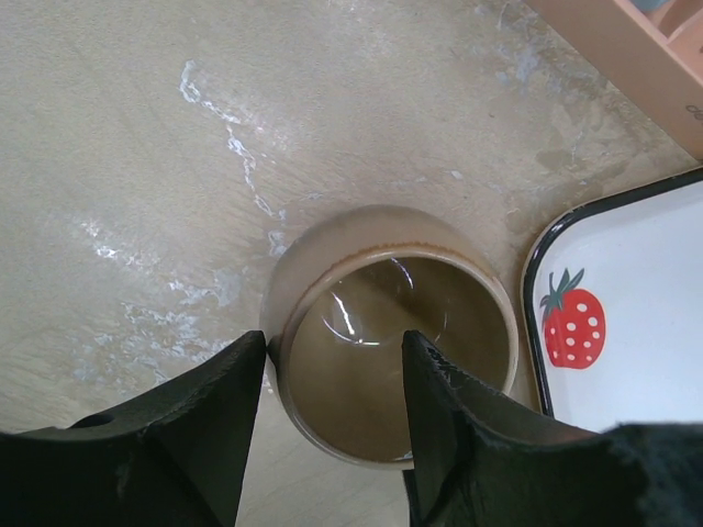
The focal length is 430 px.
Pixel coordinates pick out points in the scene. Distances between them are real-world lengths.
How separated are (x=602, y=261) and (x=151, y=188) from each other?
24.5 centimetres

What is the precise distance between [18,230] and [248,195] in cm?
11.1

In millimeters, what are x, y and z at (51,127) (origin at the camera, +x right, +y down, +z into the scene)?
(-142, -65, 196)

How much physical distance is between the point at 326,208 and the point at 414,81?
0.250 ft

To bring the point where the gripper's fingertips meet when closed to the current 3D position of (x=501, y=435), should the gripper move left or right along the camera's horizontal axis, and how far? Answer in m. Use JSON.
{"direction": "right", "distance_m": 0.029}

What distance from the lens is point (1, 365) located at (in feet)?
0.713

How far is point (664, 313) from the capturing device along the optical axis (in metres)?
0.254

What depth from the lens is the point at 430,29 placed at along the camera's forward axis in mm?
206

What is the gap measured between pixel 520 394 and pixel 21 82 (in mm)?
304

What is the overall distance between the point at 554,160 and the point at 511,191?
0.028 m

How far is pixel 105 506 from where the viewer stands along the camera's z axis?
56mm

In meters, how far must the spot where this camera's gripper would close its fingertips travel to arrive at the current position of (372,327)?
0.068

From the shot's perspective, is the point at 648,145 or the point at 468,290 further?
the point at 648,145

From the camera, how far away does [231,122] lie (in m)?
0.205

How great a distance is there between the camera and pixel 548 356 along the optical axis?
245mm

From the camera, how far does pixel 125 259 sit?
0.213 metres

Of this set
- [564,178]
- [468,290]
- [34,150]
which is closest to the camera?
[468,290]

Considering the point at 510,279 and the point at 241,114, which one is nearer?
the point at 241,114

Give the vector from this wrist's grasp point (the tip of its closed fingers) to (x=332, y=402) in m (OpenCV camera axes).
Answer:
(-0.002, 0.032, 0.031)

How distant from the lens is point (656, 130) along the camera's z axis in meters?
0.231

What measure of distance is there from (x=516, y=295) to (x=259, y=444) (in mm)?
170

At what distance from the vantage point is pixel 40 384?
222mm

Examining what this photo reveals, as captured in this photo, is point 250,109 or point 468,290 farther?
point 250,109

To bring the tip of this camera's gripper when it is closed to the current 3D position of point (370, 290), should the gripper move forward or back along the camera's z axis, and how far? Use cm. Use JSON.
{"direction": "forward", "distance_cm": 6.2}

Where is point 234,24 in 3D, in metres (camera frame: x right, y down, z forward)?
(-0.057, -0.112, 0.195)

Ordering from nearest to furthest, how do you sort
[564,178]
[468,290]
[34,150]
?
[468,290], [34,150], [564,178]

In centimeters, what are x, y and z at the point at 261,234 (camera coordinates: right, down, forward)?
(-4.8, -1.7, 21.8)
